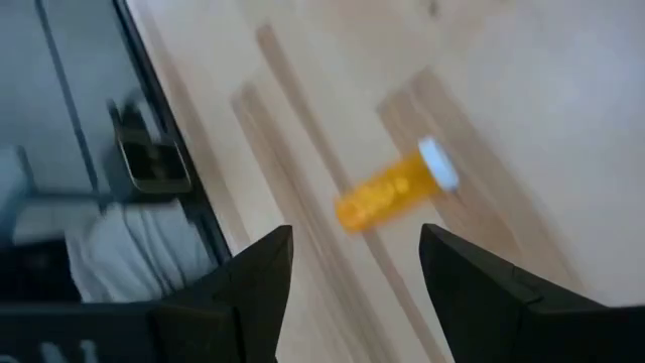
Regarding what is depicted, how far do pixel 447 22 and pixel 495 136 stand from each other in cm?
6.6

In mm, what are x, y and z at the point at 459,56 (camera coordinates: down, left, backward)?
(-65, -69, -167)

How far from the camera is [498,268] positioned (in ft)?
0.238

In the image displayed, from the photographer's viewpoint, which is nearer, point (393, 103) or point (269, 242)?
point (269, 242)

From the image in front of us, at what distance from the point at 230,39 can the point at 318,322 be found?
210mm

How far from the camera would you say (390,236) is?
0.602ft

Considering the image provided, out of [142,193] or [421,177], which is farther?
[142,193]

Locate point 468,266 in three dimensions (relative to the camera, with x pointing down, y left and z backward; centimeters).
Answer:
(2.0, -3.3, -7.5)

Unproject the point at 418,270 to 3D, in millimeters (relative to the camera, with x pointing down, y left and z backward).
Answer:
(48, -50, -176)

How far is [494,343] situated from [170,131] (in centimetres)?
27.2

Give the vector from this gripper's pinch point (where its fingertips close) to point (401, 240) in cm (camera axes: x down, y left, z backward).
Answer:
(1.4, -3.1, -7.1)

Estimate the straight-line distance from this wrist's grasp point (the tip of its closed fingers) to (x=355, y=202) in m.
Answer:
0.067

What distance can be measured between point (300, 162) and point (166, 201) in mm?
106

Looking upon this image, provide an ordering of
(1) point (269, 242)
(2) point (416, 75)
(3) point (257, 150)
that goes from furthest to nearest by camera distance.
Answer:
(3) point (257, 150)
(2) point (416, 75)
(1) point (269, 242)

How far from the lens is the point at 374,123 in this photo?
0.188 meters

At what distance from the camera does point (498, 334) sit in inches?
2.55

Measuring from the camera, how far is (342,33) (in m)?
0.199

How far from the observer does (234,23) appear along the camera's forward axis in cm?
24.0

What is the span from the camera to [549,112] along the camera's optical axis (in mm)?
149

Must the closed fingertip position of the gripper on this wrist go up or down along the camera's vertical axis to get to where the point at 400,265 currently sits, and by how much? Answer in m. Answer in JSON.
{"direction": "down", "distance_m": 0.028}

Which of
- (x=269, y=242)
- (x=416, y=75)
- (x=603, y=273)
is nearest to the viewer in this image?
(x=269, y=242)

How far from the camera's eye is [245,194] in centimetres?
23.3

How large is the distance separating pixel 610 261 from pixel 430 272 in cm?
10.1

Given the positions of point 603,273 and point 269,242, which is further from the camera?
point 603,273

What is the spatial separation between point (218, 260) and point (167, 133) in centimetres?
11.6

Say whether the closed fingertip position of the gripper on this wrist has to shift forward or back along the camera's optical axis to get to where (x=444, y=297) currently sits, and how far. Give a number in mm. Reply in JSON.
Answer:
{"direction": "back", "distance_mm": 22}

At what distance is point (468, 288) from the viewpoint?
0.076m
